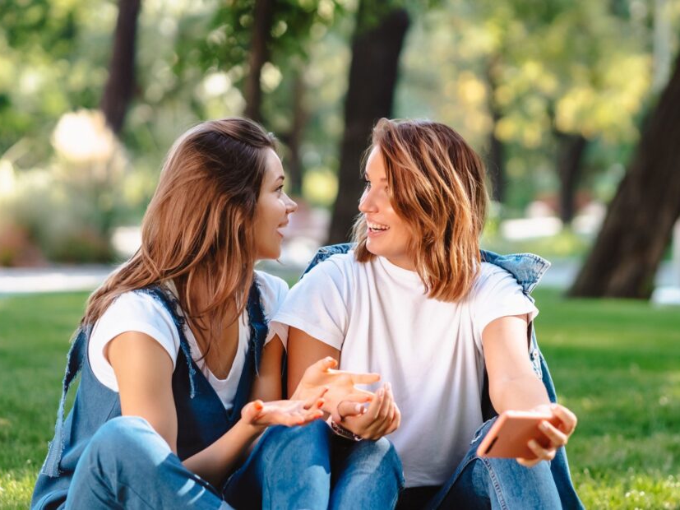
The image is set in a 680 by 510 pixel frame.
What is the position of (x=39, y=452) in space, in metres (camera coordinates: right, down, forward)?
(-1.17, 0.77, 4.44)

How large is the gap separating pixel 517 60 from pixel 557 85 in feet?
13.6

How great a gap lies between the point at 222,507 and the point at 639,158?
10.4 metres

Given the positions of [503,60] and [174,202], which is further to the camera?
[503,60]

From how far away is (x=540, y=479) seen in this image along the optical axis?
9.18ft

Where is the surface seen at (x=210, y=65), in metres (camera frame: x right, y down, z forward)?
(-0.80, -1.18, 7.10)

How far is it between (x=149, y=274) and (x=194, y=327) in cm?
18

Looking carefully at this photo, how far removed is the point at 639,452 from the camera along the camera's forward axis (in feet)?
15.8

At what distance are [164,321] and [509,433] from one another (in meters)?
0.90

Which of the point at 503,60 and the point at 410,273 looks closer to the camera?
the point at 410,273

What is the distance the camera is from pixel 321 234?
21.0 m

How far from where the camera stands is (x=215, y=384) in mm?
3064

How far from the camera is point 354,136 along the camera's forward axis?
41.7ft

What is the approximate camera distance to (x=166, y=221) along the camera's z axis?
3.05 metres

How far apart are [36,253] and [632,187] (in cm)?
847

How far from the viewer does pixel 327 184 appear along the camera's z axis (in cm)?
5260

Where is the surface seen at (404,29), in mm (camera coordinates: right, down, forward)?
(698, -2424, 12294)

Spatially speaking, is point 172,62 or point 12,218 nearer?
point 172,62

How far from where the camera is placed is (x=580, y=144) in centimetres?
3428

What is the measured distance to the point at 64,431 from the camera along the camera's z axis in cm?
296

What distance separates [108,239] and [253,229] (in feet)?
46.5

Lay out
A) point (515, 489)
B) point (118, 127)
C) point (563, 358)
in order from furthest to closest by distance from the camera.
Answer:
point (118, 127)
point (563, 358)
point (515, 489)

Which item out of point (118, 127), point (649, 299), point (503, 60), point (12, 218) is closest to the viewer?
point (649, 299)
